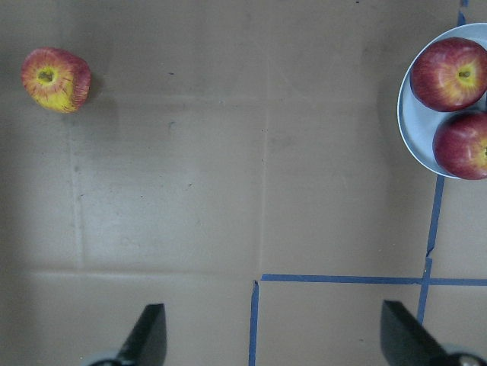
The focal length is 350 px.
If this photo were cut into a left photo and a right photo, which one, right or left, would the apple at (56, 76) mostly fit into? Left.
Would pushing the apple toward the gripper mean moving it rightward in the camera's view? Yes.
